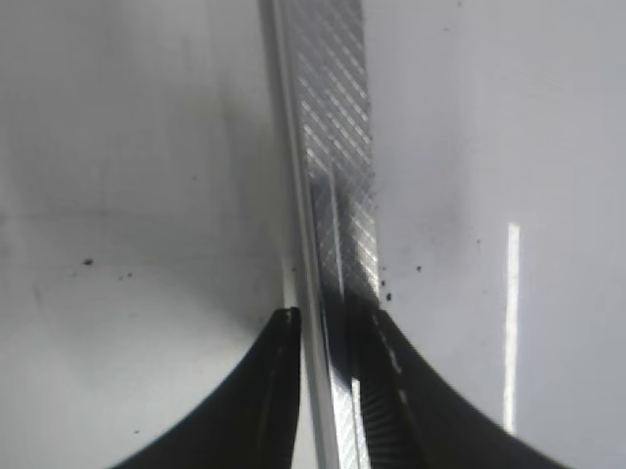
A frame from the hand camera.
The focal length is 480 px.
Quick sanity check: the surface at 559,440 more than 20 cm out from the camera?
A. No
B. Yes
A.
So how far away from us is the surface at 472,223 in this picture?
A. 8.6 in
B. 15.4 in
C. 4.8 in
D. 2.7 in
C.
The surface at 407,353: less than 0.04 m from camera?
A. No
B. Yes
A.
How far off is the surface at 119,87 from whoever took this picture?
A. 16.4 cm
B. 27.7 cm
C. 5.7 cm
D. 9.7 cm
D.
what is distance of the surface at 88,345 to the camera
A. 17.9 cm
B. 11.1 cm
B.
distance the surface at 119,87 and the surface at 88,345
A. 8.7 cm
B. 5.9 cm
B.
